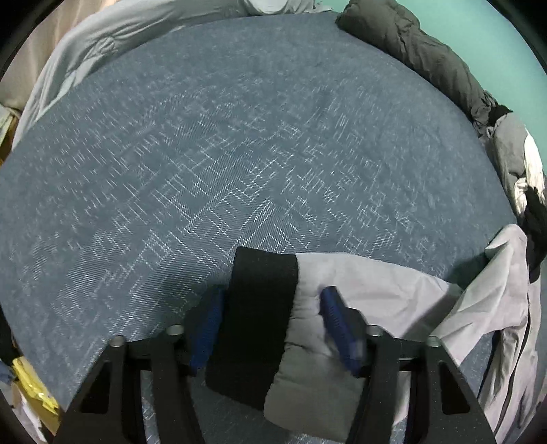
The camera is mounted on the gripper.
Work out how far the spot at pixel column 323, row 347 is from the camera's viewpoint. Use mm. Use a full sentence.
In this image, the depth of the spot at pixel column 323, row 347 is roughly 108mm.
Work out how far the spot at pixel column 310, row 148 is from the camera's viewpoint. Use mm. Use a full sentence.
In this image, the depth of the spot at pixel column 310, row 148 is roughly 182mm.
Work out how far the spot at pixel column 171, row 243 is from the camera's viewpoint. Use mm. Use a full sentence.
In this image, the depth of the spot at pixel column 171, row 243 is roughly 129mm.
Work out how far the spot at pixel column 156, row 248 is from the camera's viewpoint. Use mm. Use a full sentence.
In this image, the depth of the spot at pixel column 156, row 248 is roughly 126mm.
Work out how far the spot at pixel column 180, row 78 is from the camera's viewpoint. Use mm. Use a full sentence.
In this image, the depth of the spot at pixel column 180, row 78 is roughly 197mm.
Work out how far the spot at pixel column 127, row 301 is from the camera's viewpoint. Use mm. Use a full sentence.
In this image, the depth of the spot at pixel column 127, row 301 is roughly 109mm.
